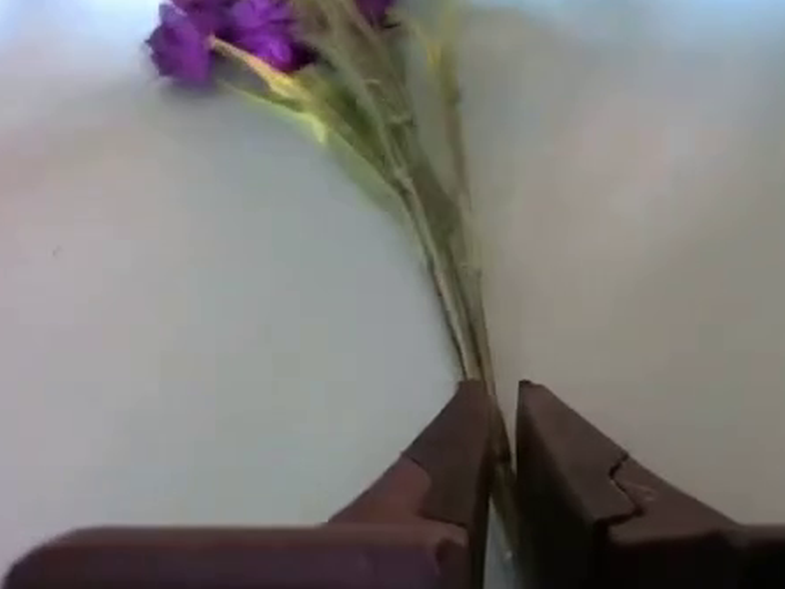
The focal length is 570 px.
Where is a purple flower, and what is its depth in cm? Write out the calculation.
Pixel: (180, 48)
Endpoints: (171, 78), (193, 23)
Size in pixels = sqrt((193 - 171)^2 + (78 - 23)^2) = 59 px
Actual size ≈ 2.4 cm
Distance = focal length * actual size / size in pixels = 570 * 2.4 / 59 = 23.2 cm
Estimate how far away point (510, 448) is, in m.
0.098
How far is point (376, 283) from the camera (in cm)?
14.6
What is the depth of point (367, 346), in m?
0.131
